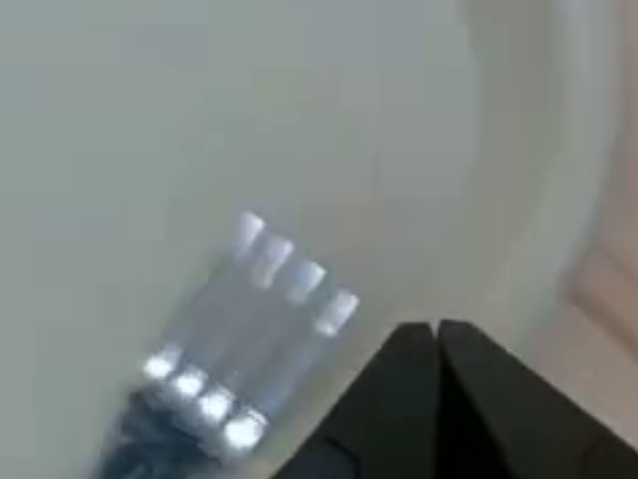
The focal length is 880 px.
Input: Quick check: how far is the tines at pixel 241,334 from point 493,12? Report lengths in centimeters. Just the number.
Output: 7.4
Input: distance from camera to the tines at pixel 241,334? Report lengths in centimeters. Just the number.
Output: 16.4
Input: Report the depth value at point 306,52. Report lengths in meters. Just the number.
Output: 0.163
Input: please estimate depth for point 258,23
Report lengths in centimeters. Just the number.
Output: 16.4
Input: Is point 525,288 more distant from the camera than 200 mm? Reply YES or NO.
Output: NO.
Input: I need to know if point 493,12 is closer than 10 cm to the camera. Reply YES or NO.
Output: NO.
